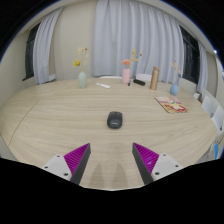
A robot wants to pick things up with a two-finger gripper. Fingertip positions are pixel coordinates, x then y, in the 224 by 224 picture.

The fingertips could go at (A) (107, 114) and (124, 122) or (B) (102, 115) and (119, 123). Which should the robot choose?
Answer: A

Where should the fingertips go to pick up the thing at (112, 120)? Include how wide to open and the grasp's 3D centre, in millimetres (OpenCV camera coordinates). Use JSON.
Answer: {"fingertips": [[105, 119], [124, 121]], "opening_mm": 79, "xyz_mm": [11, 36, 360]}

